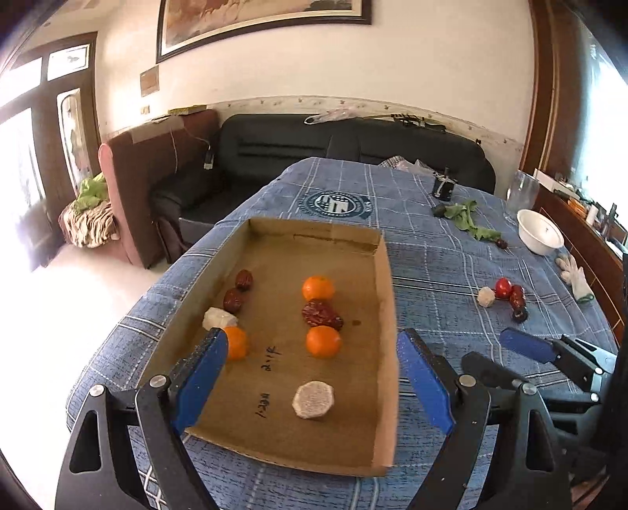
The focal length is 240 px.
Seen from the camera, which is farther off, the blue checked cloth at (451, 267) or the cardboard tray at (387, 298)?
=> the blue checked cloth
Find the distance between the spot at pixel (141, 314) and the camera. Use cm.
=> around 23.3 centimeters
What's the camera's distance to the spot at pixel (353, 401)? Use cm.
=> around 18.6 centimeters
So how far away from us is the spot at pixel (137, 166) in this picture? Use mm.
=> around 1035 millimeters
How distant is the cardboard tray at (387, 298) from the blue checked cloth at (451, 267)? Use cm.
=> around 16.7 centimeters
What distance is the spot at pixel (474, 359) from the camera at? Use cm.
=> around 12.1 centimeters
